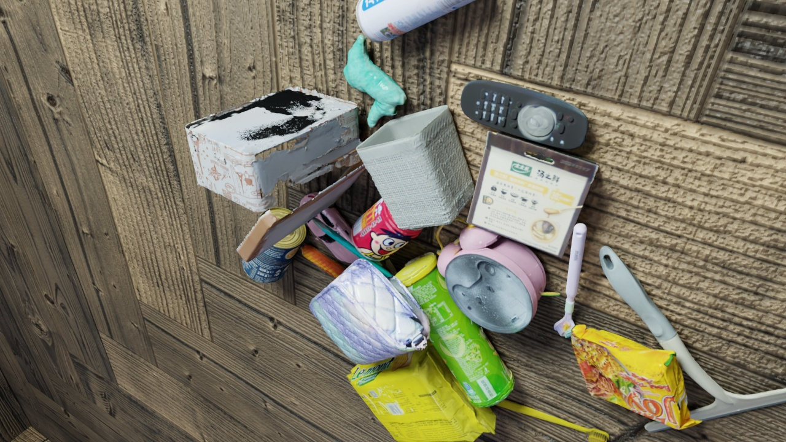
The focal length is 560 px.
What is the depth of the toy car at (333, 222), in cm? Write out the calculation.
Endpoints: (304, 195), (356, 260)
True size: about 12.1 cm
Size in the image = sqrt((356 - 304)^2 + (260 - 195)^2) = 83 px
Depth = focal length * true size / size in the image = 560 * 12.1 / 83 = 81.6 cm
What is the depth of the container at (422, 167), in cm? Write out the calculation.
Endpoints: (399, 117), (435, 226)
True size: about 13.3 cm
Size in the image = sqrt((435 - 399)^2 + (226 - 117)^2) = 115 px
Depth = focal length * true size / size in the image = 560 * 13.3 / 115 = 64.8 cm
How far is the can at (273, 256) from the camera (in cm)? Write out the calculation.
Endpoints: (290, 210), (256, 282)
True size: about 12.5 cm
Size in the image = sqrt((290 - 256)^2 + (282 - 210)^2) = 80 px
Depth = focal length * true size / size in the image = 560 * 12.5 / 80 = 87.5 cm
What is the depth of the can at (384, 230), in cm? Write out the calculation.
Endpoints: (352, 235), (421, 229)
True size: about 9.1 cm
Size in the image = sqrt((421 - 352)^2 + (235 - 229)^2) = 69 px
Depth = focal length * true size / size in the image = 560 * 9.1 / 69 = 73.9 cm
